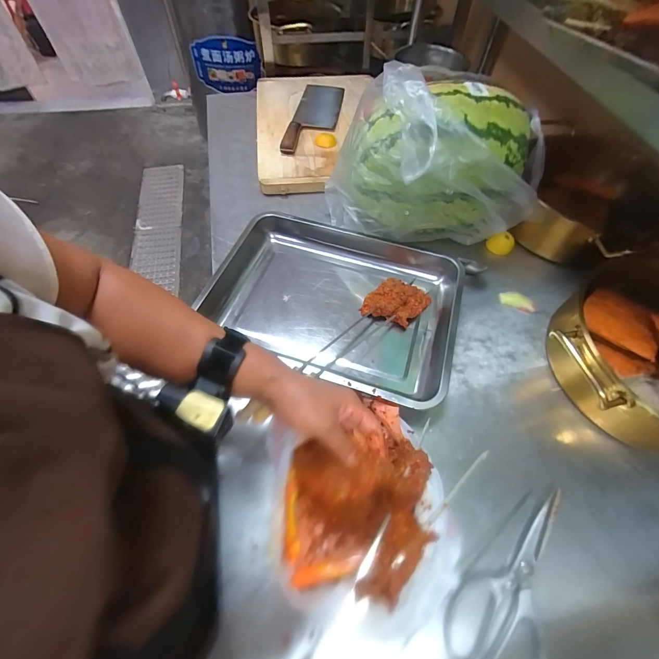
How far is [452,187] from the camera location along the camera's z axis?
48.3 cm

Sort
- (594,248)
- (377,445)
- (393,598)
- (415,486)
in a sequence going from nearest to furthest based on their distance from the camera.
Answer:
(393,598)
(377,445)
(415,486)
(594,248)

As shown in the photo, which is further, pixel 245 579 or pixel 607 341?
pixel 607 341

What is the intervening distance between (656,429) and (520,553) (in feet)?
0.767

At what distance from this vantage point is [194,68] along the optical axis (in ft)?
5.484

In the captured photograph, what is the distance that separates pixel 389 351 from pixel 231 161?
23.64 inches

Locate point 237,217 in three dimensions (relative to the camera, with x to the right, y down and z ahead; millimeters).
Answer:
(-194, -234, 673)

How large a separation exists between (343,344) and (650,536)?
0.456 meters

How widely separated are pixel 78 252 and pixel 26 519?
226 mm

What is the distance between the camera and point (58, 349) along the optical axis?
189mm

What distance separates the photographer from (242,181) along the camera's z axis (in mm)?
726

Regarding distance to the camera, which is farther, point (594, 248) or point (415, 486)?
point (594, 248)

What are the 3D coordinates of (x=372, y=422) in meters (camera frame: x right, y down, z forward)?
(0.044, 0.095, 0.326)

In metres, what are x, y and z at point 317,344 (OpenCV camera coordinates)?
(-0.020, 0.024, 0.515)

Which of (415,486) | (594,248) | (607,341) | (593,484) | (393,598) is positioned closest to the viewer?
(393,598)

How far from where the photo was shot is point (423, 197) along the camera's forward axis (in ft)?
1.631

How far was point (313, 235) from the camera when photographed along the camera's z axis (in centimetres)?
61.1

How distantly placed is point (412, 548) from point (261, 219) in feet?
1.805

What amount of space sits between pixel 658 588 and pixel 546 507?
13.9 centimetres

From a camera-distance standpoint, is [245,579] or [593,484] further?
[593,484]

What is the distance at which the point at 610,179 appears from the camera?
25.52 inches

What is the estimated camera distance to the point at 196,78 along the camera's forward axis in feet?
5.668

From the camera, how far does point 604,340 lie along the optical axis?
18.97 inches
